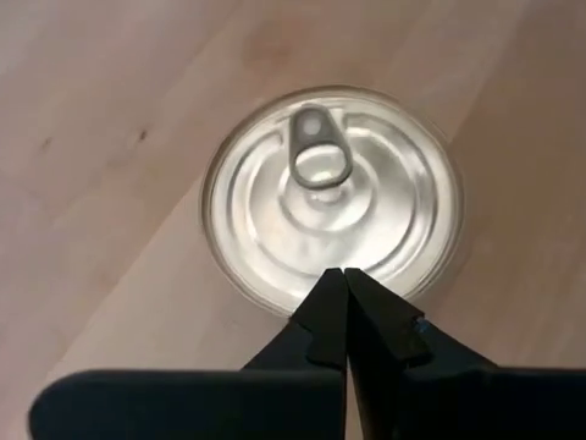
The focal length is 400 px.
Between the spot at pixel (569, 77) and the spot at pixel (374, 247), which is at greater depth?

The spot at pixel (569, 77).

Quick one: depth of the spot at pixel (458, 212)?

~6.5 inches.

If I drew a straight line from the spot at pixel (569, 77) to the spot at pixel (374, 247), how long would it be?

~5.3 inches.

Where along the depth axis is the spot at pixel (309, 73), counting from the camera?

~8.2 inches.

Pick the farther one: the spot at pixel (347, 318) or the spot at pixel (501, 23).

The spot at pixel (501, 23).

